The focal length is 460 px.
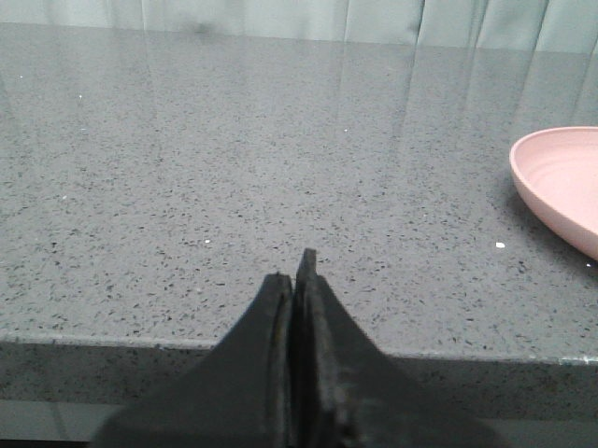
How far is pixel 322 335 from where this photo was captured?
0.085 m

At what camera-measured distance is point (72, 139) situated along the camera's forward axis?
14.10 inches

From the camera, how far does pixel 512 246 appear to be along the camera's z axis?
0.254 metres

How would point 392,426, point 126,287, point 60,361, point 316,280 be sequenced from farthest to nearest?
point 126,287 → point 60,361 → point 316,280 → point 392,426

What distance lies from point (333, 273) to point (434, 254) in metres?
0.058

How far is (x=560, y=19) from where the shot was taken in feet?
2.414

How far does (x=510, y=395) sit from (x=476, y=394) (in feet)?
0.047

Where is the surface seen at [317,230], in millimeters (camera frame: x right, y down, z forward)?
(10, 15, 261)

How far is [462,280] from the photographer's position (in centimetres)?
22.7

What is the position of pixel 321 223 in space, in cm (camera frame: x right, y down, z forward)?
(1.3, 1.2, 26.7)

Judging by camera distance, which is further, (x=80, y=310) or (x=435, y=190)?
(x=435, y=190)

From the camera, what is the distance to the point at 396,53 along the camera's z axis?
2.259ft

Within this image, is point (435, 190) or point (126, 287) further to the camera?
point (435, 190)

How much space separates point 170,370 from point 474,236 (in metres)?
0.175

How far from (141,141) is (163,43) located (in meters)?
0.374

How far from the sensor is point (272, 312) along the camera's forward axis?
96 mm

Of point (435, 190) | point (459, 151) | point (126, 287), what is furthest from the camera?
point (459, 151)

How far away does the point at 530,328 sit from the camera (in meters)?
0.200

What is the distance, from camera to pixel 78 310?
7.82 inches

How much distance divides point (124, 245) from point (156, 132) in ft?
0.536

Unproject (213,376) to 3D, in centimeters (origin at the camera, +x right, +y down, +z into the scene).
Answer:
(-1.3, 2.6, 7.0)

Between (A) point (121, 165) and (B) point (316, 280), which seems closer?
(B) point (316, 280)
